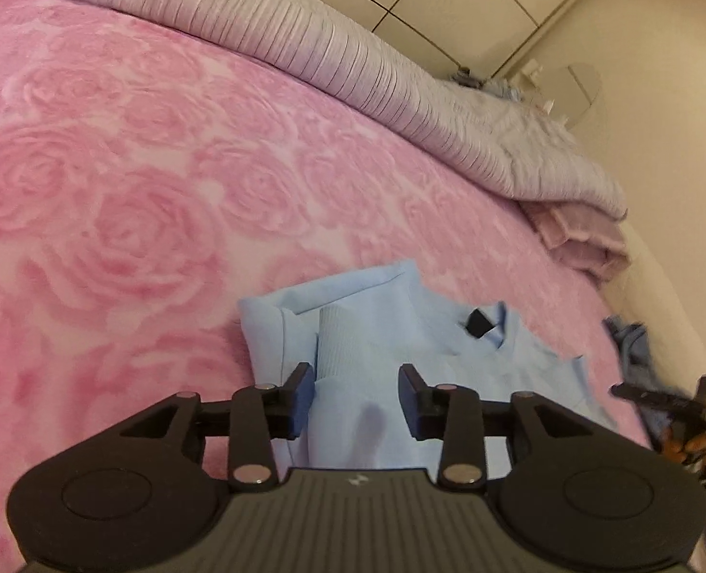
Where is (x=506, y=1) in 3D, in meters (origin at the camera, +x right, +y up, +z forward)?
(0.846, 1.591, 1.409)

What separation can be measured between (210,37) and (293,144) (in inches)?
10.75

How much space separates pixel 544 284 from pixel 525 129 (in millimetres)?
560

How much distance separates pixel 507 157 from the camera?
2.550ft

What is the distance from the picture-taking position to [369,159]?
1.558 feet

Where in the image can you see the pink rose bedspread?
(148, 194)

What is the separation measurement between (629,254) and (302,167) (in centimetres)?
116.3

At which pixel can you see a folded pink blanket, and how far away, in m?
[586,247], 0.914 m

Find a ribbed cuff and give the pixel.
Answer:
(338, 348)

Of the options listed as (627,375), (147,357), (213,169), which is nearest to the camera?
(147,357)

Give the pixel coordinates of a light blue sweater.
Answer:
[413, 343]

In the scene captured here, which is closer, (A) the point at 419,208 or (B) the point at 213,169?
(B) the point at 213,169

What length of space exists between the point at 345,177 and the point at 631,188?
1432 mm

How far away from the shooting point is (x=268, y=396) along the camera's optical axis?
0.325 ft

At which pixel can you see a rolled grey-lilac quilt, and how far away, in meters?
(413,88), 0.588 meters

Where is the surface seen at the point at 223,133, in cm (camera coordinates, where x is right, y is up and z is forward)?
(-12.3, 14.6, 30.8)

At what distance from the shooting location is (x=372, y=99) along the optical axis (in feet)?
1.851

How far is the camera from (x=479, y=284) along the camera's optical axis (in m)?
0.452

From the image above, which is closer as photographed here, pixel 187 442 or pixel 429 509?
pixel 429 509

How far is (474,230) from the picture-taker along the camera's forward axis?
569mm

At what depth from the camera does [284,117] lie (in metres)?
0.403

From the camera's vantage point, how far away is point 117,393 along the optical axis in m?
0.125
